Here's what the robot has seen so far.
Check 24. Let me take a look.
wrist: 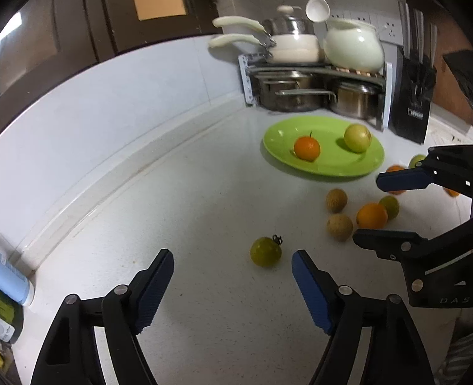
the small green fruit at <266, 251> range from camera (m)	0.16
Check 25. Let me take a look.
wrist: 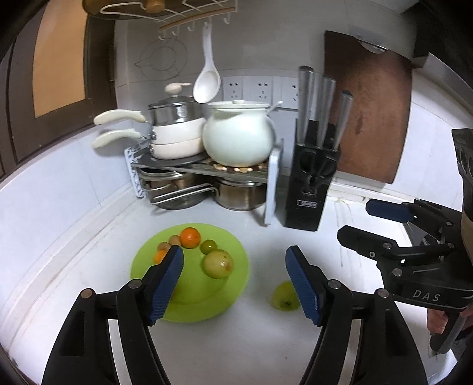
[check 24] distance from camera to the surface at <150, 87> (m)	0.33
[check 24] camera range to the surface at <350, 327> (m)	0.05
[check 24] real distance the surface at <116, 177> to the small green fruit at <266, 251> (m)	0.32
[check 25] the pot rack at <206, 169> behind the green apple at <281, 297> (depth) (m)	0.15
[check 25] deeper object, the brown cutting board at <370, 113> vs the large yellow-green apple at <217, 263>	brown cutting board
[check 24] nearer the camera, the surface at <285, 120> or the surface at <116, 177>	surface at <116, 177>
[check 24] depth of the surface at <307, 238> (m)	0.19
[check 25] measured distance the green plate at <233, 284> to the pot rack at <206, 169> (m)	0.23
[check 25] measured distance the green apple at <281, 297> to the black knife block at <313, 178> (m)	0.22
